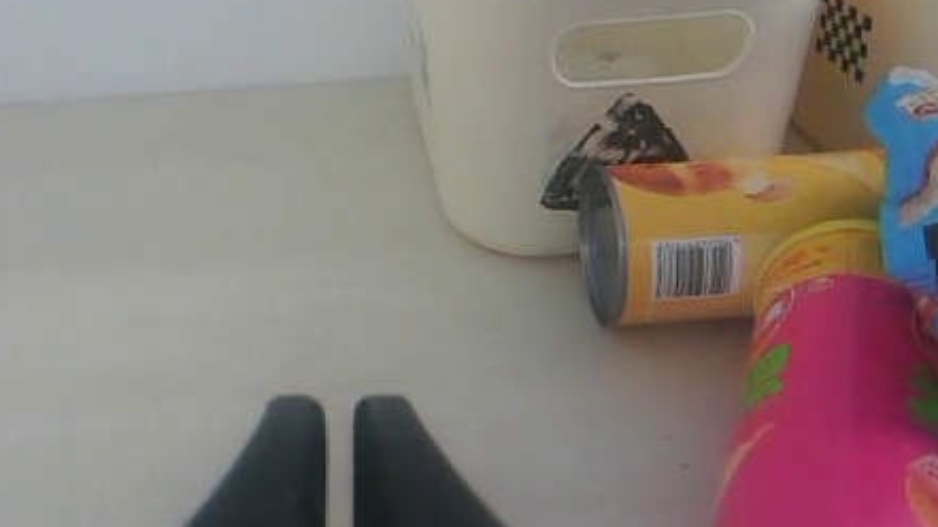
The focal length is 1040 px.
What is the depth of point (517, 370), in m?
0.433
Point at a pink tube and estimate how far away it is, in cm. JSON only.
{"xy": [849, 513], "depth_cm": 27.4}
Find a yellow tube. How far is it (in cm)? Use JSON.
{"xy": [713, 232], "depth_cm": 40.7}
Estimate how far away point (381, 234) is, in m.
0.531
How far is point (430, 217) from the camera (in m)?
0.542
